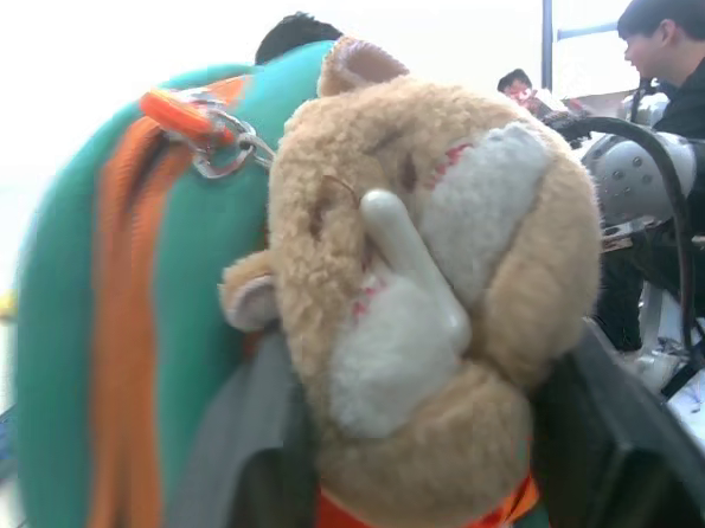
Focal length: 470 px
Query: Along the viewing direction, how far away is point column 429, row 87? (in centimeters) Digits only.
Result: 7.8
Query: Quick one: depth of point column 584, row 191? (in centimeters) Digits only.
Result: 7.0
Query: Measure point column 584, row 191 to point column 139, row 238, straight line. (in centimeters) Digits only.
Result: 8.1
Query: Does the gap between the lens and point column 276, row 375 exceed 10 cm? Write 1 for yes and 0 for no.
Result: 0
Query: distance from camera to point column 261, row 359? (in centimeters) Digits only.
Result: 7.4
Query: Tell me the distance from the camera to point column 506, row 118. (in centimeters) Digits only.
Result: 7.4
